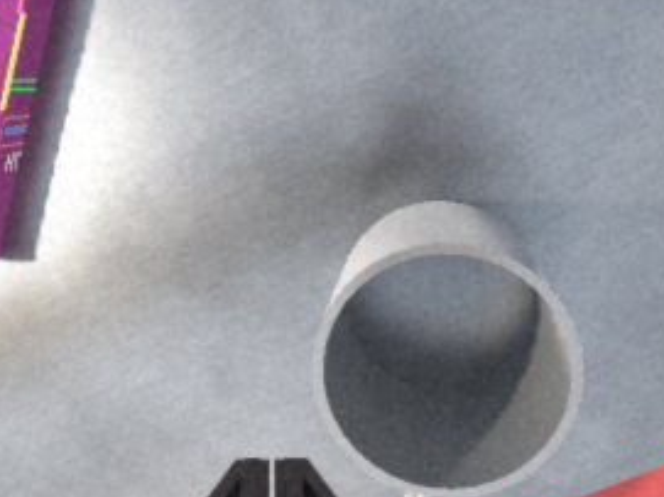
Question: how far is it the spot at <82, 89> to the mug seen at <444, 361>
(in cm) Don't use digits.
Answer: seventeen centimetres

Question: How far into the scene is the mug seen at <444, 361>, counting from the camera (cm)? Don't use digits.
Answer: thirty-two centimetres

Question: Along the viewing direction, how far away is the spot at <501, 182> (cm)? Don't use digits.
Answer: thirty-one centimetres

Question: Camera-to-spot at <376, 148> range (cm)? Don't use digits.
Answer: thirty-one centimetres

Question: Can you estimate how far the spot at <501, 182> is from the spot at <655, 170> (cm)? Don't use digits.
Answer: five centimetres

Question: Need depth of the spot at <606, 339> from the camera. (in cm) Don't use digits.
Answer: thirty-two centimetres

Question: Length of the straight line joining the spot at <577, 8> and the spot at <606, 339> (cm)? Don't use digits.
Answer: twelve centimetres

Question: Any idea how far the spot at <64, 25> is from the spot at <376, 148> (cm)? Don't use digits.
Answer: twelve centimetres

